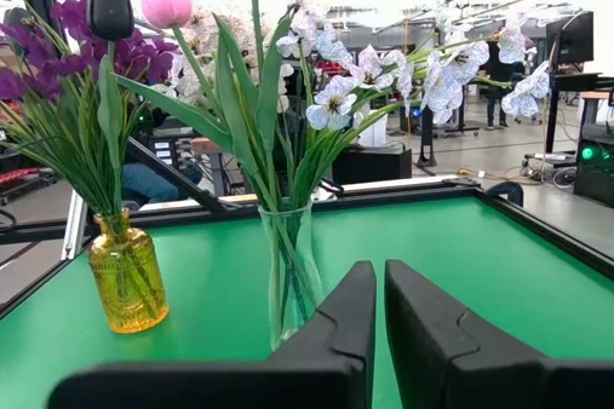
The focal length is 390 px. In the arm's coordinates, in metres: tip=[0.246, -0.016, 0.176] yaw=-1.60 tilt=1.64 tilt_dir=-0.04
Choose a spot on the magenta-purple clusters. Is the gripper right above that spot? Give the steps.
Magenta-purple clusters: pixel (21, 49)
Going straight down, the gripper lands: below the image
Offset right in the image ~ -0.282 m
Offset up in the image ~ 0.274 m
Image right, in the arm's axes = (cos(yaw), sin(yaw)) = (cos(-1.60), sin(-1.60)) = (-0.029, -1.000)
Image up, in the arm's axes = (-sin(yaw), cos(yaw)) = (1.000, -0.029)
Move = offset right * image right + offset up * image up = -0.282 * (-0.029, -1.000) + 0.274 * (1.000, -0.029) = (0.282, 0.274) m
Target = tip + move = (0.246, -0.016) + (0.282, 0.274) = (0.528, 0.258) m
Distance to move = sqrt(0.282**2 + 0.274**2) = 0.393 m
Lined up (within 0.02 m)? 0.393 >= 0.02, so no
